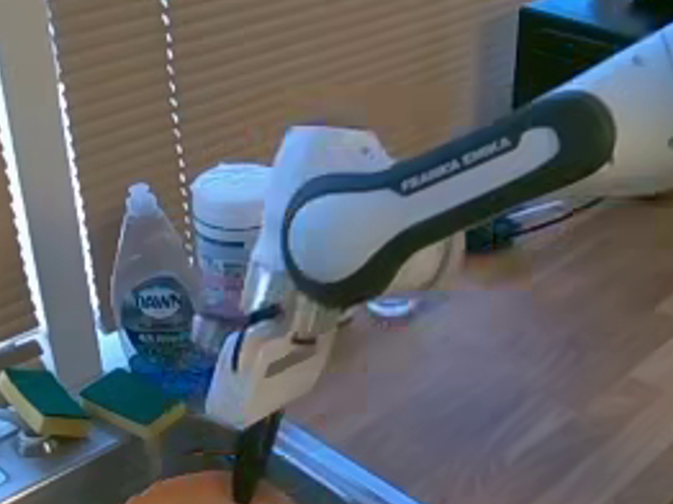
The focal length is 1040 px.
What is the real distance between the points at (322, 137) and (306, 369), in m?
0.23
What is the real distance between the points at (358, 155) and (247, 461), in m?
0.30
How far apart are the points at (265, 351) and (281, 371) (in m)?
0.06
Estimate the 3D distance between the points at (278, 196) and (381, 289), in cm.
16.0
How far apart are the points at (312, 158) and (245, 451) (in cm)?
27.5
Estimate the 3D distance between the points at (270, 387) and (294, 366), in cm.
5.0
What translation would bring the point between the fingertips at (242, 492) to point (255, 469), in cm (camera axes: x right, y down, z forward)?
1.3, -2.5, -2.1
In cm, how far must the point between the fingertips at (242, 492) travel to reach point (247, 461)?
3.8
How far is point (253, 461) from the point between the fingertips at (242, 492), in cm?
4.1
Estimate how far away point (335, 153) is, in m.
0.86
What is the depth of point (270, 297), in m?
0.89
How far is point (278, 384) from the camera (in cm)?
90.6
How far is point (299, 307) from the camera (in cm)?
88.4
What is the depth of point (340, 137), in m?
0.86
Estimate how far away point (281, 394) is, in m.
0.92
